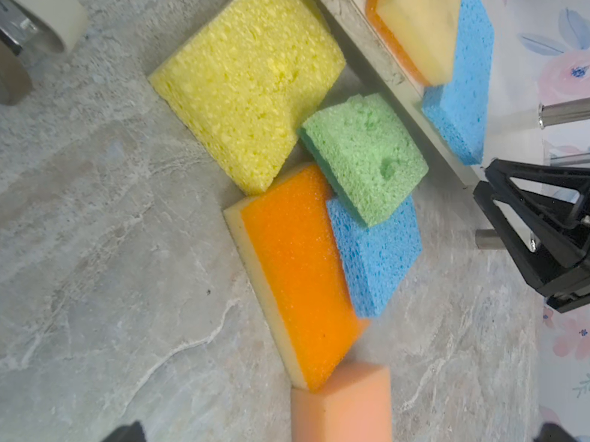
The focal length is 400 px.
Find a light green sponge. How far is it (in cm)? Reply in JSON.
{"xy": [357, 139], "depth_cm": 24.6}
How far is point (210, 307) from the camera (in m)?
0.211
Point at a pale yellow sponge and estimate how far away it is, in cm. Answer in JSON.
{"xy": [245, 81], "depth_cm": 21.4}
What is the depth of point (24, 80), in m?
0.135
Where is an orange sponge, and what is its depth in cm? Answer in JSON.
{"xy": [281, 224], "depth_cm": 22.5}
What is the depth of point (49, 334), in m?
0.156
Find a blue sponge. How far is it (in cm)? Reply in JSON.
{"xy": [453, 102], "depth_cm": 27.4}
